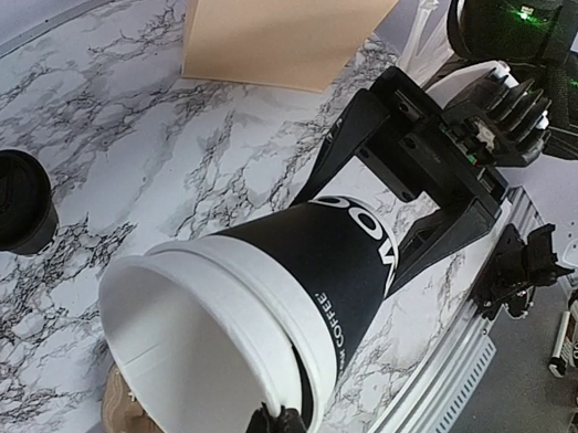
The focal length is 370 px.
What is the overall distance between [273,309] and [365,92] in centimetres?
13.5

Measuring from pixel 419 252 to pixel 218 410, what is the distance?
0.425ft

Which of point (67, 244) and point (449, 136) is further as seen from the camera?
point (67, 244)

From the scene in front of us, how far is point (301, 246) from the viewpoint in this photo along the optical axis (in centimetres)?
12.3

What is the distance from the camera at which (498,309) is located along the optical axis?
56.5 cm

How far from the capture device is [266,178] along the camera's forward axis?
0.47 metres

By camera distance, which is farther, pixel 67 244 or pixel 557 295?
pixel 557 295

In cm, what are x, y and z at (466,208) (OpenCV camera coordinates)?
(9.5, -0.5, 18.4)

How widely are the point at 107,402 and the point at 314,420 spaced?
11.19 inches

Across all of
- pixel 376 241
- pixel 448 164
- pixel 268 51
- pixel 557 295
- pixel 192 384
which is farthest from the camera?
pixel 557 295

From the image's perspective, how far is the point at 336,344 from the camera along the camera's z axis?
112 millimetres

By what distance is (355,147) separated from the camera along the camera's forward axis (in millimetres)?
190

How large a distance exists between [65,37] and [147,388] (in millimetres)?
504

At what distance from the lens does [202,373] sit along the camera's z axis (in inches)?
5.45

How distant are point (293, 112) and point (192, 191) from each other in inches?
7.46

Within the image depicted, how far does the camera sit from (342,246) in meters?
0.14

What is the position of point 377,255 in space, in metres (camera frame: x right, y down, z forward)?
(0.038, 0.016, 0.155)

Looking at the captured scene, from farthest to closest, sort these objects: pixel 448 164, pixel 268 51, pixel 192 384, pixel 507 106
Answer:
1. pixel 268 51
2. pixel 448 164
3. pixel 192 384
4. pixel 507 106

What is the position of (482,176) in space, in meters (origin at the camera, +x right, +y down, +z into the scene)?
(0.108, -0.023, 0.189)

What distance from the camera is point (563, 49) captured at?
175mm

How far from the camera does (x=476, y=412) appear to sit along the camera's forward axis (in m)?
0.49

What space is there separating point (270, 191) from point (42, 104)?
0.32 meters

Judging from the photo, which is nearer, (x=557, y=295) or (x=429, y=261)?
(x=429, y=261)
